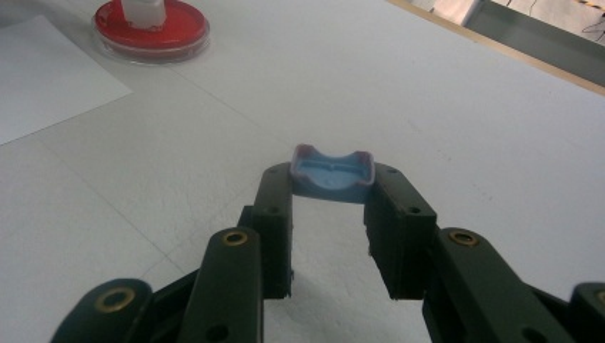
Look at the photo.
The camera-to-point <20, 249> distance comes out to twelve centimetres.
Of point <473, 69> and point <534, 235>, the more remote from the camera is point <473, 69>.
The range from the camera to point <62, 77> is nineteen centimetres.
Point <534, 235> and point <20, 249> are twenty-five centimetres apart.
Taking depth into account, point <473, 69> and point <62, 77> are thirty-four centimetres apart.
